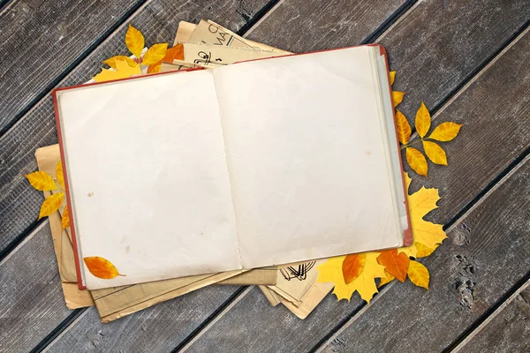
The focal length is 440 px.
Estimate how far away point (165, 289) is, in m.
0.619
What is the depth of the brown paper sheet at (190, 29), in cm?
62.5
